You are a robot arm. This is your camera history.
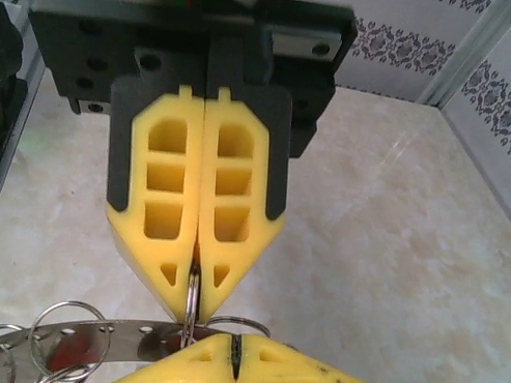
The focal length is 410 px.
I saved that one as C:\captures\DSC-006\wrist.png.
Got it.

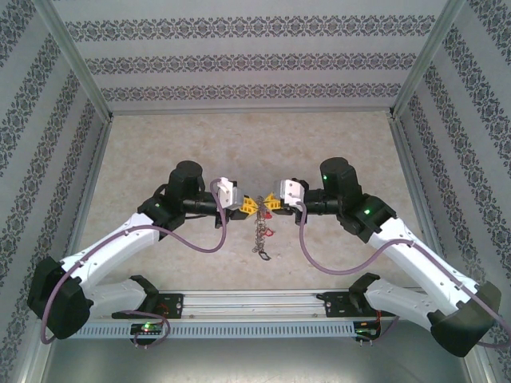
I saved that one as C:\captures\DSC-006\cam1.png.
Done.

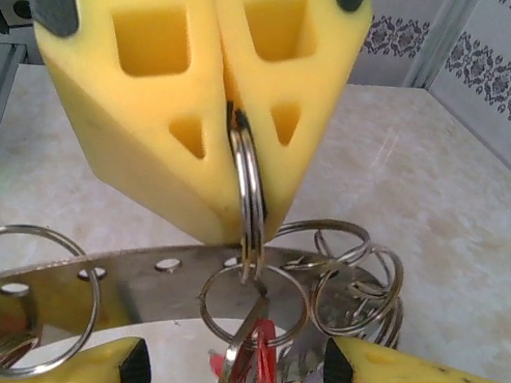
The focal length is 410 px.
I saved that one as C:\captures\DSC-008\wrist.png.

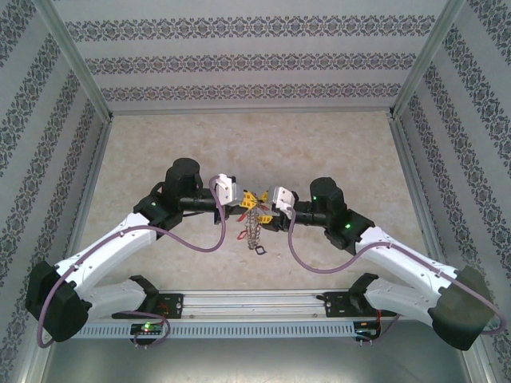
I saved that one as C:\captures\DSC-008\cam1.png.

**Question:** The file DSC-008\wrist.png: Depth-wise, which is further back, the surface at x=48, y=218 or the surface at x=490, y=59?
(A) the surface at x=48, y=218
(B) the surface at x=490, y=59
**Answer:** (B)

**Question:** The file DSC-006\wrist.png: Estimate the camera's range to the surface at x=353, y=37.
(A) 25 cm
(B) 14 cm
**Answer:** (B)

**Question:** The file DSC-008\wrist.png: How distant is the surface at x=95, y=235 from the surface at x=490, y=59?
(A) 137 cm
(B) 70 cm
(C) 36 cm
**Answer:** (B)

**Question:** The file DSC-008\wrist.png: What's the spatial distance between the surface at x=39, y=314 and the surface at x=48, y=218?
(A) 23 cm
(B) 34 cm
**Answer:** (B)

